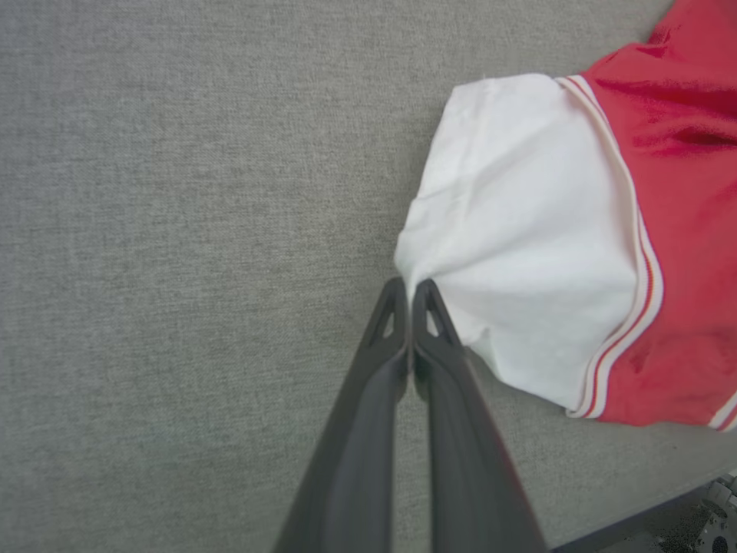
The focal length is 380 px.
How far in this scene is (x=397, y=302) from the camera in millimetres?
94

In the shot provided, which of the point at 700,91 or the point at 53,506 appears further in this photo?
the point at 700,91

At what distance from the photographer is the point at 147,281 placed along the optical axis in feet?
0.455

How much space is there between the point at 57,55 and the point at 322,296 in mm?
137

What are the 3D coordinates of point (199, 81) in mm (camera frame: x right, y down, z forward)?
(-67, -78, 150)

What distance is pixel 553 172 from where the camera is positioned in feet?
0.460

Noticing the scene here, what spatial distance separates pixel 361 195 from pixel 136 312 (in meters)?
0.093

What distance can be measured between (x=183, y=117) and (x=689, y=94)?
0.820 feet

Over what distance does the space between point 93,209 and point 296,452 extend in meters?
0.115

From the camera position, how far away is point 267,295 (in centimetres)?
14.6

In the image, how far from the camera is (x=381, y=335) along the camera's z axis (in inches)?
3.39

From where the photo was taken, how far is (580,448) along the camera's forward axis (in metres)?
0.169

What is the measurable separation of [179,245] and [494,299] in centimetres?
11.7

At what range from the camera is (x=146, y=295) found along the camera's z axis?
5.45 inches

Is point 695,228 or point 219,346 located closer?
point 219,346

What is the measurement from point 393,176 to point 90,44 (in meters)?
0.129

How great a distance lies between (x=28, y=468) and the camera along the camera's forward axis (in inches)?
5.03

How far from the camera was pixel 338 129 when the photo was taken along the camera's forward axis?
6.17 inches

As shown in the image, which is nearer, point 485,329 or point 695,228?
point 485,329

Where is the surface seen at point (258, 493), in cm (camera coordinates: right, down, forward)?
(-4.0, 8.0, 14.1)

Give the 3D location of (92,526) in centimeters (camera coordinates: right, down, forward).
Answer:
(-9.4, 8.5, 13.1)
